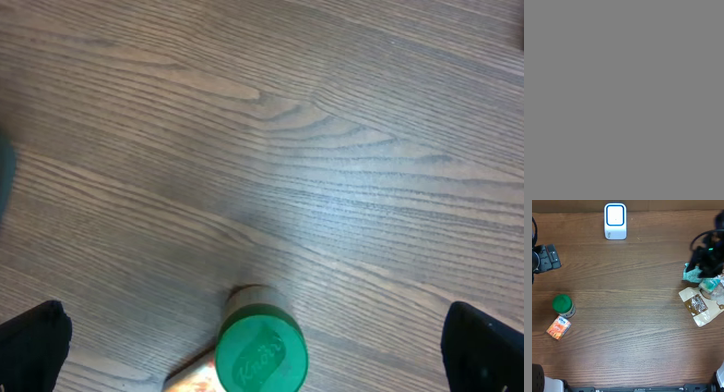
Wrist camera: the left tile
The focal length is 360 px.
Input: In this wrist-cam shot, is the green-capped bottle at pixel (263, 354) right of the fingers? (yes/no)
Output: yes
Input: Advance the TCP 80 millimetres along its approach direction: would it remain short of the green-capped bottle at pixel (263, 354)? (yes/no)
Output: yes
